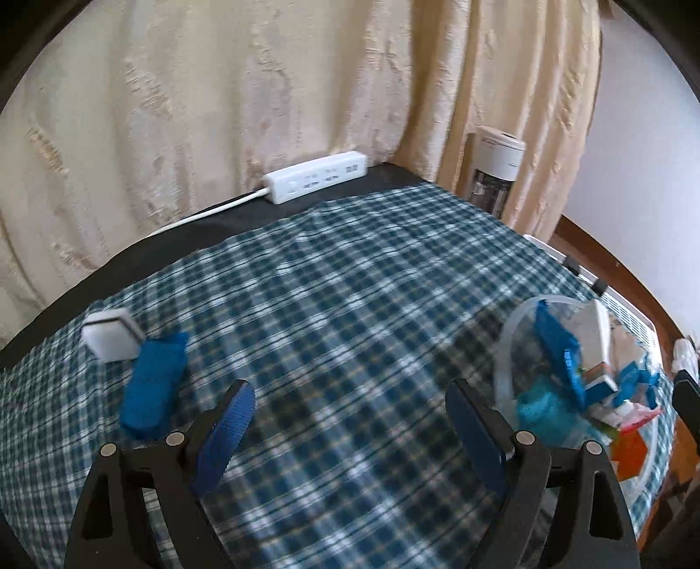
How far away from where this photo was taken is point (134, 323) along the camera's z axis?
18.9cm

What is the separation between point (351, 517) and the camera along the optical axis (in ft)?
0.43

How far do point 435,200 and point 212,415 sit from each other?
16.68 inches

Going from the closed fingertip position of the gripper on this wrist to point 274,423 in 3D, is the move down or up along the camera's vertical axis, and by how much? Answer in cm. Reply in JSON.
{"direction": "down", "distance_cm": 4.7}

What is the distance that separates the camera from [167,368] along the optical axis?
6.78 inches

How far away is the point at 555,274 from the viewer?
0.29 metres

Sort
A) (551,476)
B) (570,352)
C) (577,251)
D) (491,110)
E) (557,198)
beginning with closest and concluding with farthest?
1. (551,476)
2. (570,352)
3. (491,110)
4. (557,198)
5. (577,251)

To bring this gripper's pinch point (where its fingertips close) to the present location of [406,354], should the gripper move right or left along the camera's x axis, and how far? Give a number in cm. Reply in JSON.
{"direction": "right", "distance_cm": 4.4}

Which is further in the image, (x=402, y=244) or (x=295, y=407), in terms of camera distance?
(x=402, y=244)

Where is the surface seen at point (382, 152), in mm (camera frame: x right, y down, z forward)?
(60, -305, 467)

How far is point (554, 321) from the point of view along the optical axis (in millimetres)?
169

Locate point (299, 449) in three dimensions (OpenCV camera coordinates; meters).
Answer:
(-0.036, 0.095, 0.162)

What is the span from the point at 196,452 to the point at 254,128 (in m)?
0.40

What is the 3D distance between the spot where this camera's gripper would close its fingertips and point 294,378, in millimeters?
82

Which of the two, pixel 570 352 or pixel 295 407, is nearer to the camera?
pixel 570 352

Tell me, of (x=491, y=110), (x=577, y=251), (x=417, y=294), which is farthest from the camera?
(x=577, y=251)

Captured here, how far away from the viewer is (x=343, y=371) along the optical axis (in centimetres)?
20.3

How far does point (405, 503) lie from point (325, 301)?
0.596 ft

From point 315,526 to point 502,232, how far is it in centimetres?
41.9

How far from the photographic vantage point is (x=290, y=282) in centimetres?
26.6

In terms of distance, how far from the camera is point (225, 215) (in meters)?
0.35

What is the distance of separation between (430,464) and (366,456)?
0.04 metres

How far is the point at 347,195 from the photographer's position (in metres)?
0.40

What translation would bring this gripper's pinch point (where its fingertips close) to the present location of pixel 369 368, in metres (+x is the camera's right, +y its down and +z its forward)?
(0.013, 0.012, 0.074)

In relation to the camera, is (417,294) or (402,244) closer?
(417,294)

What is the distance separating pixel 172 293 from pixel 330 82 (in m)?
0.37

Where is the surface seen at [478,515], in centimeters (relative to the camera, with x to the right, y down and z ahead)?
(8.6, 14.1, 12.7)
